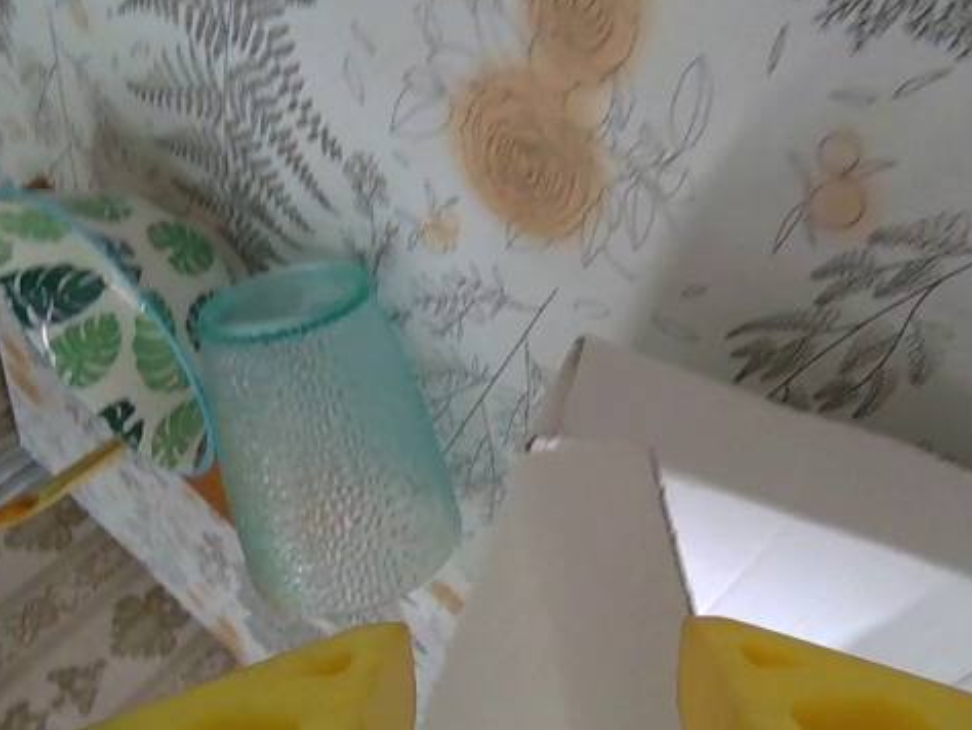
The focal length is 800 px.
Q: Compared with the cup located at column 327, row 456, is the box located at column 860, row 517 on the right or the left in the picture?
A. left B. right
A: B
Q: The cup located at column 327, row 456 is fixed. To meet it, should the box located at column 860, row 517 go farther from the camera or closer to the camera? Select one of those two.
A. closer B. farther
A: B
